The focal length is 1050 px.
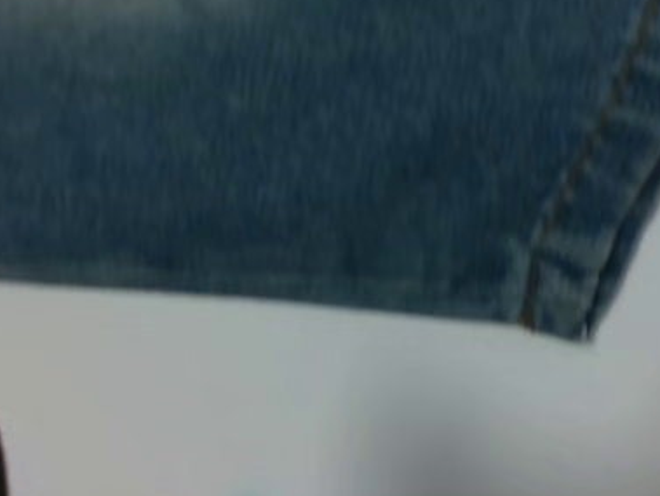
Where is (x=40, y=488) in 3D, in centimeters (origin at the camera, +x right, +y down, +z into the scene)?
(-6.9, 5.7, 25.7)

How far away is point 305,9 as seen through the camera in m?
0.229

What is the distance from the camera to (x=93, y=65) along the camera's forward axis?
0.231 metres

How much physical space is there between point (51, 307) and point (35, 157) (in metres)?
0.036

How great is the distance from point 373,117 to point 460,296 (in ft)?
0.158

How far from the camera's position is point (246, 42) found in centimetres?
23.0

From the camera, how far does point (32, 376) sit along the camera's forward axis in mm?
250

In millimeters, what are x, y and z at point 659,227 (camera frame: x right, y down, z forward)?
(79, -5, 250)

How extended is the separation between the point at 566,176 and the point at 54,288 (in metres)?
0.120

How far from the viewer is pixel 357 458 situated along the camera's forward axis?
0.259 m

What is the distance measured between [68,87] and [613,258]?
13.1 centimetres

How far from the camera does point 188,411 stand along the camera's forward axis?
254mm

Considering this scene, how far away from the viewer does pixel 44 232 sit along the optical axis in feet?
0.779

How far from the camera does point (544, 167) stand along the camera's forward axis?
0.234 metres

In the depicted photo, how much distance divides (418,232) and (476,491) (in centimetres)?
7.0

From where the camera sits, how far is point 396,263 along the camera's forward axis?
24.2 cm

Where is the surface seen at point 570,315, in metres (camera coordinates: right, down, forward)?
(0.058, 0.016, 0.250)

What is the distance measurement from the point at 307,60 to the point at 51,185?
0.206ft
